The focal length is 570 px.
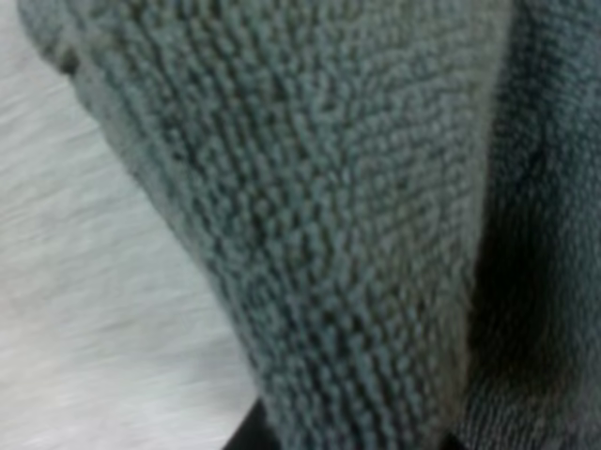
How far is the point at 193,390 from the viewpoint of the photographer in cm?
10.0

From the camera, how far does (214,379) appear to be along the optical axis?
0.326ft

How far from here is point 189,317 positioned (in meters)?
0.094

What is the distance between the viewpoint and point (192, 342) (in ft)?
0.314
